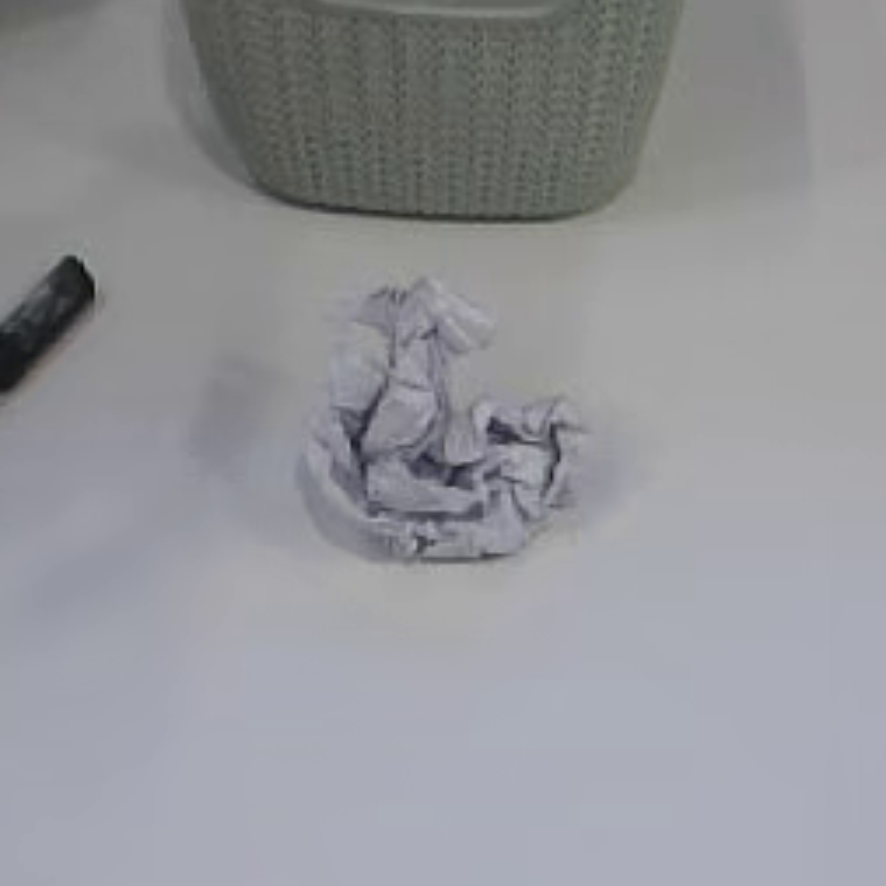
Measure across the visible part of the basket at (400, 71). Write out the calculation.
Physical size: about 13.2 cm
Edges: (204, 75), (663, 75)
Size in pixels = 663 - 204 = 459 px
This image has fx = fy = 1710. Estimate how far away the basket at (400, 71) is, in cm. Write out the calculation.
Depth = focal length * physical size / size in pixels = 1710 * 13.2 / 459 = 49.2 cm
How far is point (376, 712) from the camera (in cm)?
41.1
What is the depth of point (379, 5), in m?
0.463
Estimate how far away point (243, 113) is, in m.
0.504
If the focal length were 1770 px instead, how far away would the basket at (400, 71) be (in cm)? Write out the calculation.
Depth = focal length * physical size / size in pixels = 1770 * 13.2 / 459 = 50.9 cm
